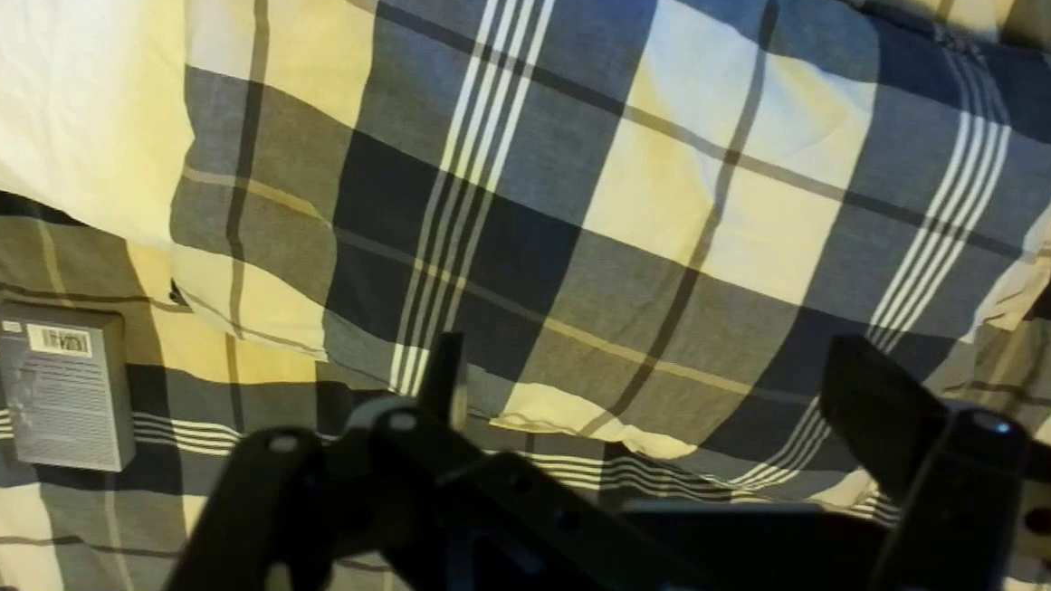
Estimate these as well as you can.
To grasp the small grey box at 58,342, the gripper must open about 115 millimetres.
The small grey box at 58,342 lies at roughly 632 millimetres from the camera.
